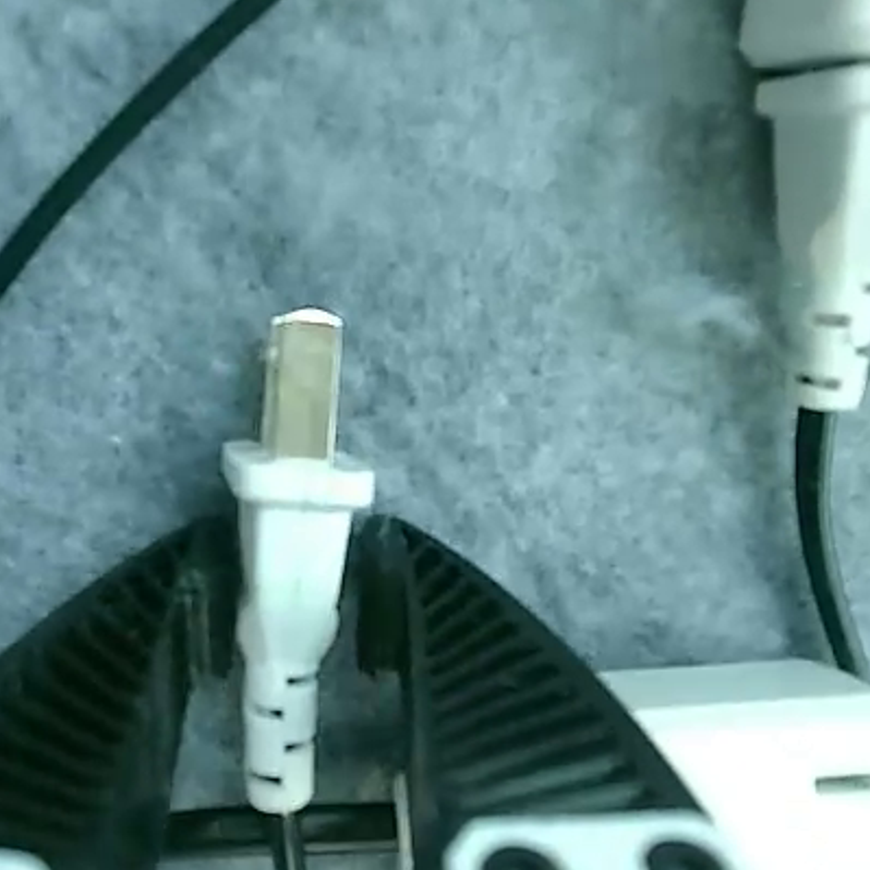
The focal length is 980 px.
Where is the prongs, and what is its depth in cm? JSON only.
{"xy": [306, 376], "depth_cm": 10.6}
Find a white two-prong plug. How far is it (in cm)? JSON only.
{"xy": [293, 594], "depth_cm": 10.6}
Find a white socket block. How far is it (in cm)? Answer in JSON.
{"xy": [751, 746], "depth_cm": 10.6}
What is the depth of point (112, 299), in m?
0.12
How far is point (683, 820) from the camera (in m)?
0.08
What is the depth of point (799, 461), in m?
0.12
